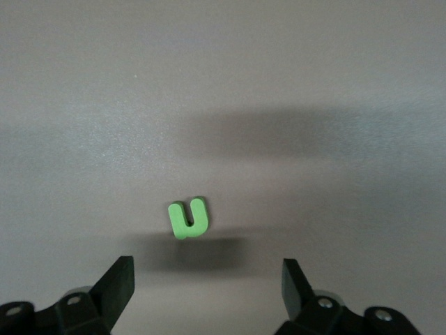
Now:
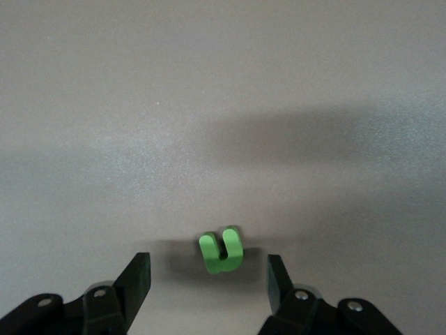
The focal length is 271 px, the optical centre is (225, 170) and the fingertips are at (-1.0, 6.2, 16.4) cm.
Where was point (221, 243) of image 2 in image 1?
[188, 211]
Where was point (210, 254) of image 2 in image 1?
[177, 220]
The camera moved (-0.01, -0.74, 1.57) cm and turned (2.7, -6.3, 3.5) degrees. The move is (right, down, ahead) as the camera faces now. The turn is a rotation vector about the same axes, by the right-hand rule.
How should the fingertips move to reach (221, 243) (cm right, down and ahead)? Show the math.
Match in image 1: (188, 211)
Lens distortion: small
With the camera's turn undone = (188, 211) rotated by (-2.7, 6.3, -3.5) degrees = (221, 225)
Parallax in y = 225 - 243 = -18 px
Pixels from centre = 225 - 170 = 55 px
Depth = (focal length * move down - pixels from centre * move ahead) / parallax = (271 * (-0.74) - 55 * 1.57) / (-18) = (-200.54 - 86.35) / (-18) = -286.89 / (-18) = 15.9 cm
Right of the camera = (x - centre x) * depth / focal length = (221 - 225) * 15.9 / 271 = -0.2 cm
Down from the camera = (y - centre y) * depth / focal length = (243 - 170) * 15.9 / 271 = 4.3 cm
Offset = (right, down, depth) - fingertips = (-0.2, 4.3, 15.9) - (-1.0, 6.2, 16.4) = (0.8, -1.9, -0.5) cm
Is that point where the fingertips would close? no
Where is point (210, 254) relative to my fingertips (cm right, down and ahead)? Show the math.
Match in image 1: (177, 220)
Lens distortion: small
With the camera's turn undone = (177, 220) rotated by (-2.7, 6.3, -3.5) degrees = (210, 235)
Parallax in y = 235 - 254 = -19 px
Pixels from centre = 235 - 170 = 65 px
Depth = (focal length * move down - pixels from centre * move ahead) / parallax = (271 * (-0.74) - 65 * 1.57) / (-19) = (-200.54 - 102.05) / (-19) = -302.59 / (-19) = 15.9 cm
Right of the camera = (x - centre x) * depth / focal length = (210 - 225) * 15.9 / 271 = -0.9 cm
Down from the camera = (y - centre y) * depth / focal length = (254 - 170) * 15.9 / 271 = 4.9 cm
Offset = (right, down, depth) - fingertips = (-0.9, 4.9, 15.9) - (-1.0, 6.2, 16.4) = (0.1, -1.3, -0.5) cm
Is that point where the fingertips would close? maybe
